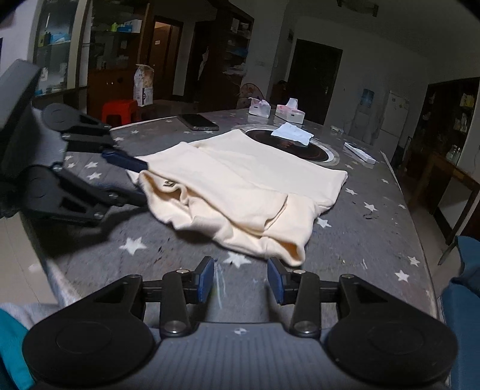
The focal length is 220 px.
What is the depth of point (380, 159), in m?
0.725
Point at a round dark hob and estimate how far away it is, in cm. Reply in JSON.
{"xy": [314, 153], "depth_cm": 56.0}
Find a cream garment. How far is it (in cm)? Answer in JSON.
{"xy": [254, 196], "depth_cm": 25.7}
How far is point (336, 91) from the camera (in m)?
3.961
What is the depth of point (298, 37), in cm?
370.7
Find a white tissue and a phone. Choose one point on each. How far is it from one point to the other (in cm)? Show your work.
White tissue: pixel (289, 132), depth ≈ 67.6 cm
Phone: pixel (195, 122), depth ≈ 55.3 cm
Offset in the image plane ≈ 27.5 cm
Depth offset = 67.6 - 55.3 = 12.3 cm
Straight-line distance = sqrt(offset in the image plane^2 + depth offset^2) = sqrt(27.5^2 + 12.3^2) = 30.1 cm
